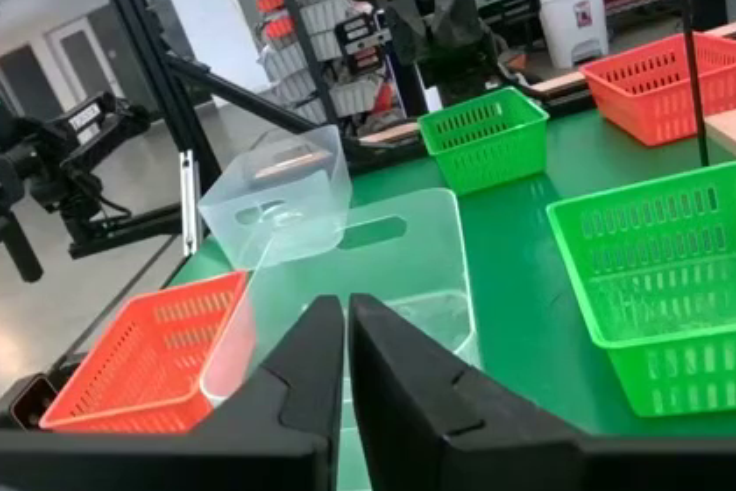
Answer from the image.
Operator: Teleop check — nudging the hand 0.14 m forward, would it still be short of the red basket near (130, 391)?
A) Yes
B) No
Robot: A
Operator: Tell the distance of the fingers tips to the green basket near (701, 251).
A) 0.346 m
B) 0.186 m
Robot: A
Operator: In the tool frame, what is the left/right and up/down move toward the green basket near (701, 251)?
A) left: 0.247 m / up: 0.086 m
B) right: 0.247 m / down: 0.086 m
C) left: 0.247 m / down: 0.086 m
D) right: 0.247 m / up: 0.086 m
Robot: B
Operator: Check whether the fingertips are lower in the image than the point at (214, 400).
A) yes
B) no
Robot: B
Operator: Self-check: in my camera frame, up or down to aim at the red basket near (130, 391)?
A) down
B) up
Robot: A
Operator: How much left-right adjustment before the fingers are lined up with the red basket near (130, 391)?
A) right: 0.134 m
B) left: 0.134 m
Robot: B
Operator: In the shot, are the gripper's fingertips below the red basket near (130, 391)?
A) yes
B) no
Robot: B
